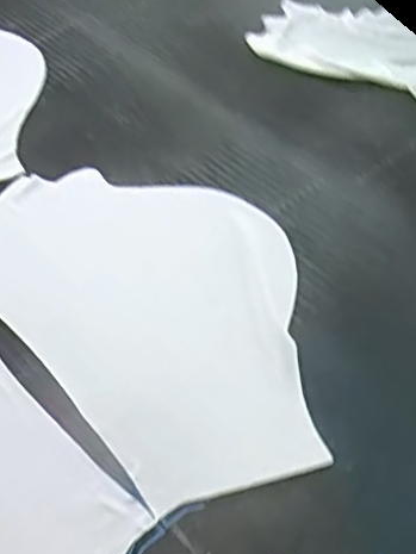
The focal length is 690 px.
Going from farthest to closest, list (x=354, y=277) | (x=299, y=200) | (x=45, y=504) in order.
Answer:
(x=299, y=200)
(x=354, y=277)
(x=45, y=504)

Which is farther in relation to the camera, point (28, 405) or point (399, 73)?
point (399, 73)

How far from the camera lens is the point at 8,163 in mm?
876

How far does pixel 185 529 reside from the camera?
53.4 centimetres

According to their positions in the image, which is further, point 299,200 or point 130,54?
point 130,54

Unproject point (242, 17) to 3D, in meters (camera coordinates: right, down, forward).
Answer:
(0.052, -0.381, 1.075)

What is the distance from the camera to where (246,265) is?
72.2cm

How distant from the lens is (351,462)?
56.1 cm

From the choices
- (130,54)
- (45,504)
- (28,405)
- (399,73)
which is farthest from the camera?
(130,54)

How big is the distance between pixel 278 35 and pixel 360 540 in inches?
29.82

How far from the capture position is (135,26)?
43.62 inches

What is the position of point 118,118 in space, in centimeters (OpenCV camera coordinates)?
(-11.9, -21.0, 96.3)

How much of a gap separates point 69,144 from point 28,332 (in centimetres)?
30.3

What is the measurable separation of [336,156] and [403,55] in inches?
9.17

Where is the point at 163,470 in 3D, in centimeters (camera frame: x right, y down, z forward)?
(-3.7, 16.1, 56.8)

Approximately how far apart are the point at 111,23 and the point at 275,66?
0.969 ft

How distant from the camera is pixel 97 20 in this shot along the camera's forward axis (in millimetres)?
1128

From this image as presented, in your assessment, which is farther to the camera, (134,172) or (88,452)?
(134,172)

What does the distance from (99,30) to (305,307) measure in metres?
0.648

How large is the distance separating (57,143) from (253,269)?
0.352 metres

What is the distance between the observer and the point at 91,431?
601 mm

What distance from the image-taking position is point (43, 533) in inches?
21.56

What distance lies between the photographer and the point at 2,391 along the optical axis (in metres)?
0.649
